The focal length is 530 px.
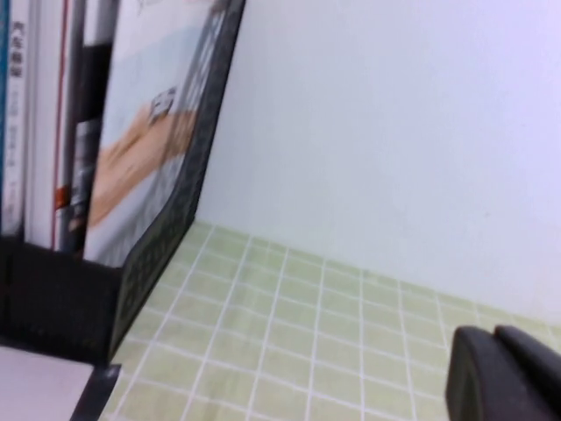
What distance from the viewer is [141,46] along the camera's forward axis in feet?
1.226

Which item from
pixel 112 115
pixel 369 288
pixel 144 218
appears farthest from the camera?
pixel 369 288

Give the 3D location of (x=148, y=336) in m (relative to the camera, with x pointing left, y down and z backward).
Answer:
(0.113, 0.109, -0.481)

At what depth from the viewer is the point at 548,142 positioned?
58.5 cm

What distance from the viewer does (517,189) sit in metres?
0.614

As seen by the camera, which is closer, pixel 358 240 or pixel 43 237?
pixel 43 237

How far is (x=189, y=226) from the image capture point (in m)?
0.665

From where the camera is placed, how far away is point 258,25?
565 millimetres

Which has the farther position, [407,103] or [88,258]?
[407,103]

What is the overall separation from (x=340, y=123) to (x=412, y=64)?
0.098m

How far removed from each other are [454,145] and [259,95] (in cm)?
22.7

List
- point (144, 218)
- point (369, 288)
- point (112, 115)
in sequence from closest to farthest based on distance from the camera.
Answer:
1. point (112, 115)
2. point (144, 218)
3. point (369, 288)

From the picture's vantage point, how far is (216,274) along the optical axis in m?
0.594

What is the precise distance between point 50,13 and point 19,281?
20.0 cm

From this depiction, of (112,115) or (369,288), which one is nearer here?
(112,115)

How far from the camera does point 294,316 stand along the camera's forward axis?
56.2cm

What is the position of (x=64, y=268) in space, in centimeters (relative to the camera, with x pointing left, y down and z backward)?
(15.5, 3.9, -39.6)

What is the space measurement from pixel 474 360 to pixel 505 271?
62.4 cm

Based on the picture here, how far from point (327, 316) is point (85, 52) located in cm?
36.6

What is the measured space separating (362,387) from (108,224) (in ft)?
0.893

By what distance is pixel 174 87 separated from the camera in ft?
1.544

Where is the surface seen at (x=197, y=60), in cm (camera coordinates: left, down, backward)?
(7.1, -14.7, -49.7)

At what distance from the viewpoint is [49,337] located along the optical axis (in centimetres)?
42.7
